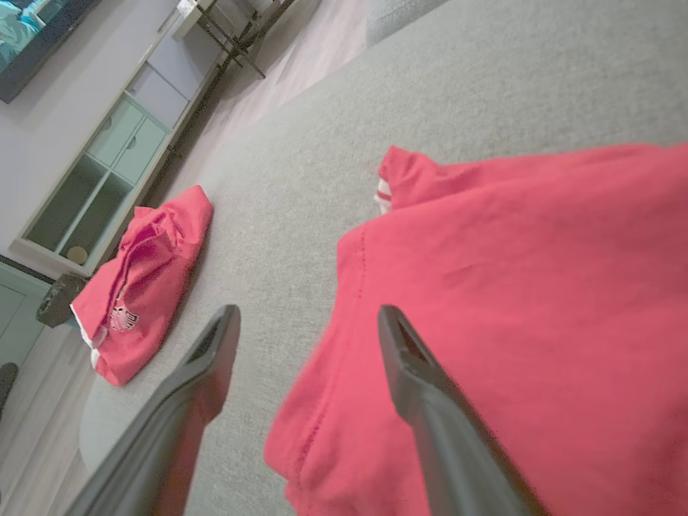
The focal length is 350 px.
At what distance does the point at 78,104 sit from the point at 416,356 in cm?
264.0

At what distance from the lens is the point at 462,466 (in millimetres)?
60

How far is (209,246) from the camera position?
0.334 metres

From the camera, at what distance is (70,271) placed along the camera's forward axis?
5.409 ft

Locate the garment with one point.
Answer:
(561,301)

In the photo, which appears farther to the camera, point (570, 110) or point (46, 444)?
point (46, 444)

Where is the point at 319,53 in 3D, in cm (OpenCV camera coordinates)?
(-10.8, -88.5, 159.6)

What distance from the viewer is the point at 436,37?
0.274 meters

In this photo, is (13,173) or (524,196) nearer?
(524,196)

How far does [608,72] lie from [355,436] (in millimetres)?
176

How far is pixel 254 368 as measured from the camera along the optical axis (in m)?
0.205

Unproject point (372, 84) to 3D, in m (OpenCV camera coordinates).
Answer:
(0.022, -0.137, 0.297)

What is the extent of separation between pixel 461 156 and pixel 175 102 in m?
2.390

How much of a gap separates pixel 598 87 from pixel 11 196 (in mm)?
2387

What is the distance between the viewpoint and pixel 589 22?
0.183m

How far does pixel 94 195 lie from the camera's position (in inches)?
70.84

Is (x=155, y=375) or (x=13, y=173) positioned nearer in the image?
(x=155, y=375)

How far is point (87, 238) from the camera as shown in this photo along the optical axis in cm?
177.6
